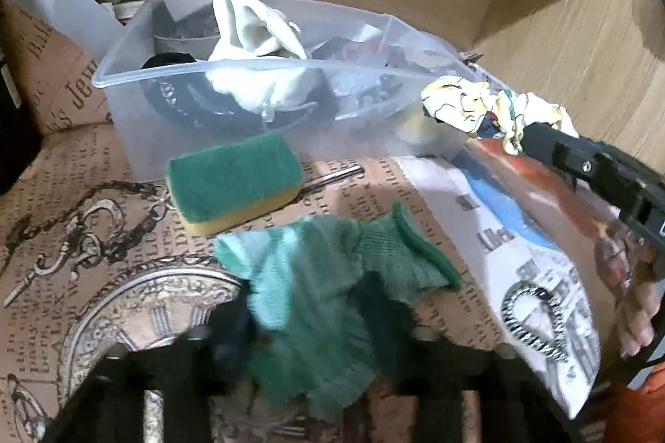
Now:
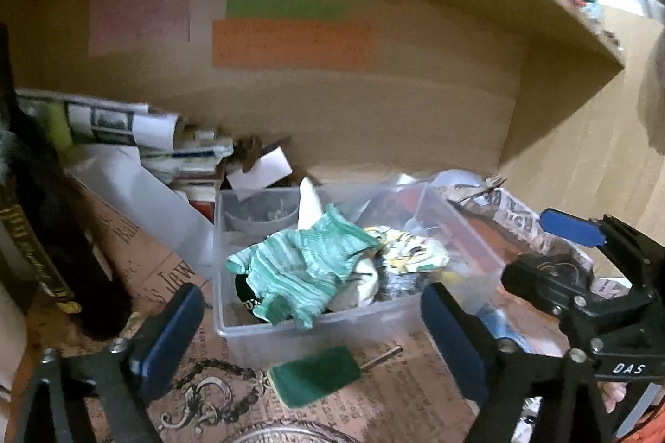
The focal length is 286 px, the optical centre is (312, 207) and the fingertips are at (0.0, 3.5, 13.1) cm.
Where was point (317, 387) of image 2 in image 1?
[237, 193]
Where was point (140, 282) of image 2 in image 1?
[48, 107]
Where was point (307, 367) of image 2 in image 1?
[222, 158]
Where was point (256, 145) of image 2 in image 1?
out of view
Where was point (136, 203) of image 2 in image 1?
[56, 15]
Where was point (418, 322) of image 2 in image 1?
[385, 145]
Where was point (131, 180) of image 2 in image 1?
out of view
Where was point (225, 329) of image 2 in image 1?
[104, 78]
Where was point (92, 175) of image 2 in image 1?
out of view
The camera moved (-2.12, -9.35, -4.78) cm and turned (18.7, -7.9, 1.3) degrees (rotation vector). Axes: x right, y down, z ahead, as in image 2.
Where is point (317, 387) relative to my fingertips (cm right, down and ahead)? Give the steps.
Match in image 1: (237, 193)
Lens distortion: too large to triangulate
Depth ≈ 17.3 cm
Right of the camera ≈ 0.4 cm
Down from the camera ≈ 12.7 cm
Offset = (right, down, depth) − fingertips = (0.4, 12.7, 17.3) − (0.0, 3.5, 13.1) = (0.4, 9.2, 4.2) cm
Between the fingers? no
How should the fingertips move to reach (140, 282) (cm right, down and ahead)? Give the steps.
Match in image 1: (48, 107)
Lens distortion: too large to triangulate
Depth ≈ 23.2 cm
Right of the camera ≈ -16.6 cm
Down from the camera ≈ 7.2 cm
Offset = (right, down, depth) − fingertips = (-16.6, 7.2, 23.2) − (0.0, 3.5, 13.1) = (-16.6, 3.7, 10.1) cm
Between the fingers? no
